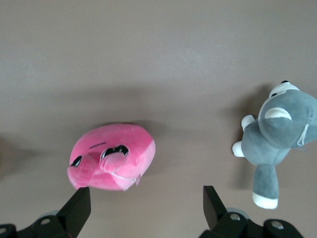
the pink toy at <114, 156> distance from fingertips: 16.0 centimetres.
